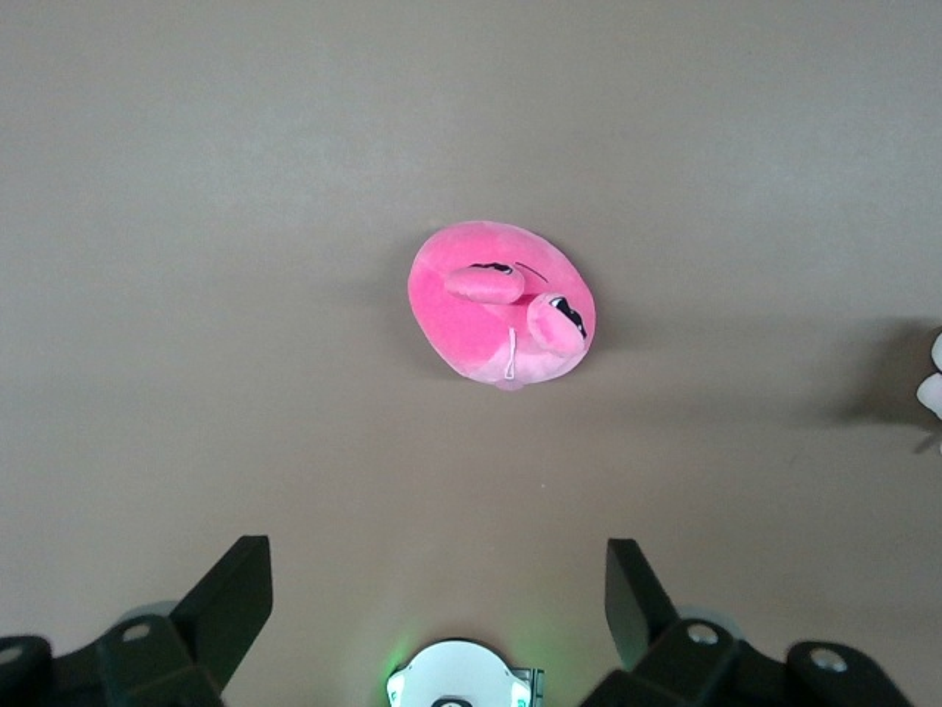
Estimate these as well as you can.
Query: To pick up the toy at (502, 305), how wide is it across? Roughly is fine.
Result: Around 18 cm
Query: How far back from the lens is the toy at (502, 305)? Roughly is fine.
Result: Around 47 cm
